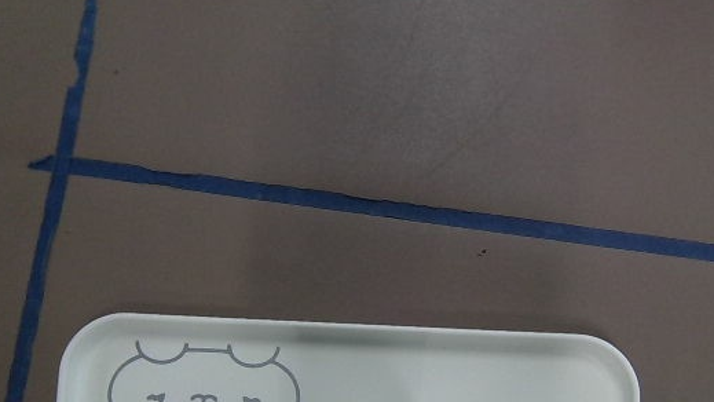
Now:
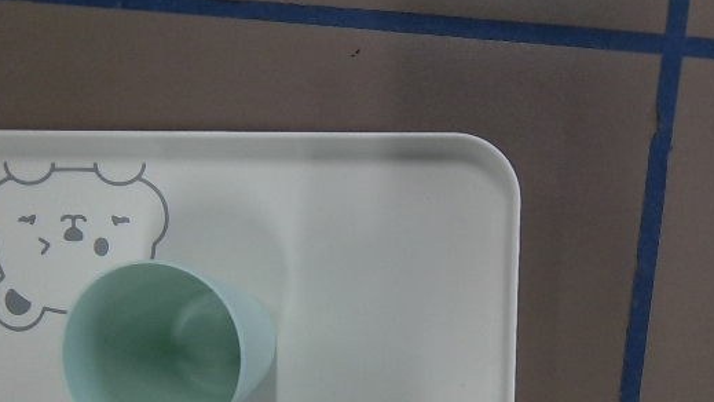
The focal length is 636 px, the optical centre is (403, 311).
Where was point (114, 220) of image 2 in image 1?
[245, 401]
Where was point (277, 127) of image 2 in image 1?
[408, 317]
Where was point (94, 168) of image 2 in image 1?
[227, 350]
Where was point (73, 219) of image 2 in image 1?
[203, 399]
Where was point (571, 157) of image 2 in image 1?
[677, 355]
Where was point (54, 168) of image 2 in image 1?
[187, 348]
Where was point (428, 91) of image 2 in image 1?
[549, 290]
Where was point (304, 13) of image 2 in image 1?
[436, 214]
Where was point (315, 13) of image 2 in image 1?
[446, 215]
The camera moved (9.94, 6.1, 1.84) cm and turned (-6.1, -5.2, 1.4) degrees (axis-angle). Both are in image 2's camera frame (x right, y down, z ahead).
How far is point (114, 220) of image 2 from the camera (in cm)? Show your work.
Match in image 1: (245, 401)
Lens distortion: small
Corrected for the turn = (245, 401) rotated by (6.1, 5.2, -1.4) degrees = (308, 335)
Parallax in x = 308 - 114 = 194 px
Pixels from centre = 308 - 403 = -95 px
Depth = (focal length * move right - pixels from centre * move ahead) / parallax = (636 * 9.94 - (-95) * 1.84) / 194 = (6321.84 - (-174.8)) / 194 = 6496.64 / 194 = 33.5 cm
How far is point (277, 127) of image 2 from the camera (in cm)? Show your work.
Match in image 1: (408, 317)
Lens distortion: small
Corrected for the turn = (408, 317) rotated by (6.1, 5.2, -1.4) degrees = (465, 248)
Parallax in x = 465 - 277 = 188 px
Pixels from centre = 465 - 403 = 62 px
Depth = (focal length * move right - pixels from centre * move ahead) / parallax = (636 * 9.94 - 62 * 1.84) / 188 = (6321.84 - 114.08) / 188 = 6207.76 / 188 = 33.0 cm
